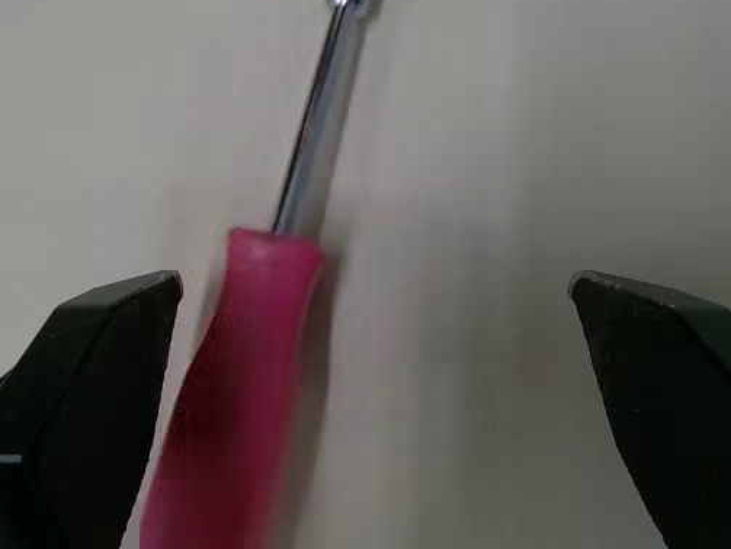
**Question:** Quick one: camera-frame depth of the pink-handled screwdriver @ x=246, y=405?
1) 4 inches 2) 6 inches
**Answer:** 1

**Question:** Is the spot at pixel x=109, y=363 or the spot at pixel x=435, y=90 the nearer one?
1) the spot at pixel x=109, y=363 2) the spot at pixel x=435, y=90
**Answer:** 1

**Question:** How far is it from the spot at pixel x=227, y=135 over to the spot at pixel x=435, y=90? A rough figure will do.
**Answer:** 2 inches.

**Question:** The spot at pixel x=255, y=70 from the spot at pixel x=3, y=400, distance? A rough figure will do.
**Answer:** 3 inches.

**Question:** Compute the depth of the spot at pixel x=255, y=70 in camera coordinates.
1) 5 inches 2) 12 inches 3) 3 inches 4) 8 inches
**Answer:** 1

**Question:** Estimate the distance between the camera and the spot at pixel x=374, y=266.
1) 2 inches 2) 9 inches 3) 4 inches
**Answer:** 3

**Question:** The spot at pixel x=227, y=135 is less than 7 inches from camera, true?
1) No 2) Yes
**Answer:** 2

